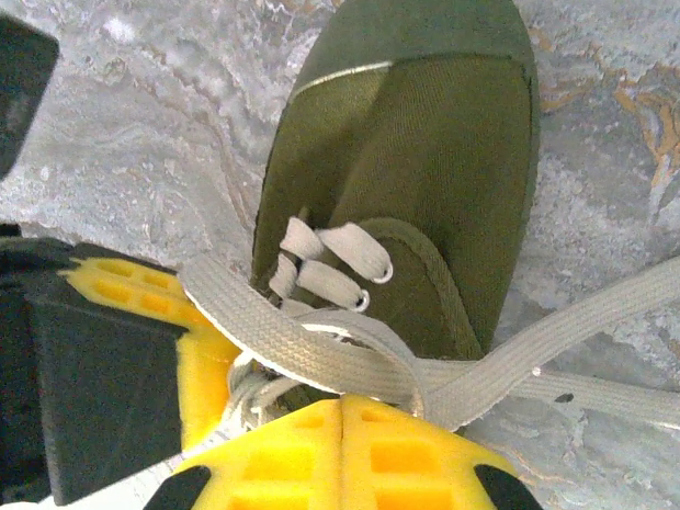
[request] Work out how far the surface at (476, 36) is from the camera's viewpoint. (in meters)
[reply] Looks like 0.135 meters.
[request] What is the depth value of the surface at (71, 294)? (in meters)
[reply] Its depth is about 0.105 meters.
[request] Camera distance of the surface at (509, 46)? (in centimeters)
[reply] It's 13.5 centimeters away.
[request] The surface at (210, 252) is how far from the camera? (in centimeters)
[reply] Close to 22.7 centimeters.
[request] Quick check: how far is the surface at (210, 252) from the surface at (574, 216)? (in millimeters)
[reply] Somewhere around 170 millimeters.
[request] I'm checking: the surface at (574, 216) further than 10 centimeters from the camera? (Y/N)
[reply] Y
